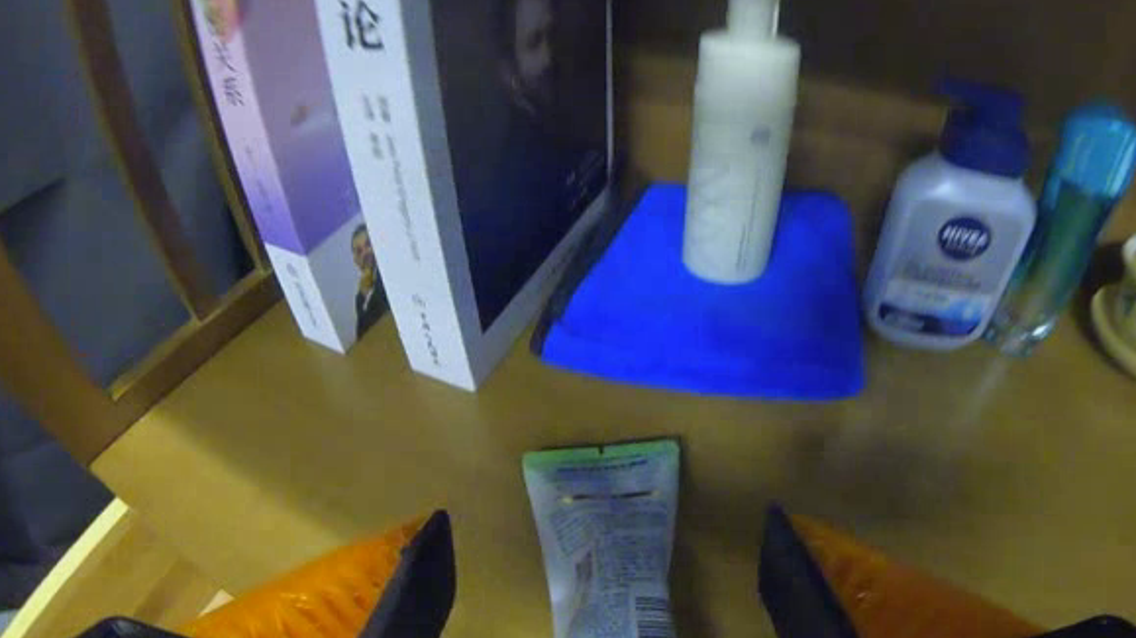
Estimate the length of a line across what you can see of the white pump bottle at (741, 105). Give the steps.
Physical size ≈ 4.0 cm
Opposite edges: (693, 101), (793, 111)
Size in the image = √((793 - 693)² + (111 - 101)²) = 100 px
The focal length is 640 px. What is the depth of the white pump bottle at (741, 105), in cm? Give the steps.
Depth = focal length × physical size / size in the image = 640 × 4.0 / 100 = 25.6 cm
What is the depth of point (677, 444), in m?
0.23
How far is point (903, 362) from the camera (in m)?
0.27
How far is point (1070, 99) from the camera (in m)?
0.26
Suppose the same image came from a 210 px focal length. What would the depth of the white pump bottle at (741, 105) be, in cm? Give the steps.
Depth = focal length × physical size / size in the image = 210 × 4.0 / 100 = 8.4 cm
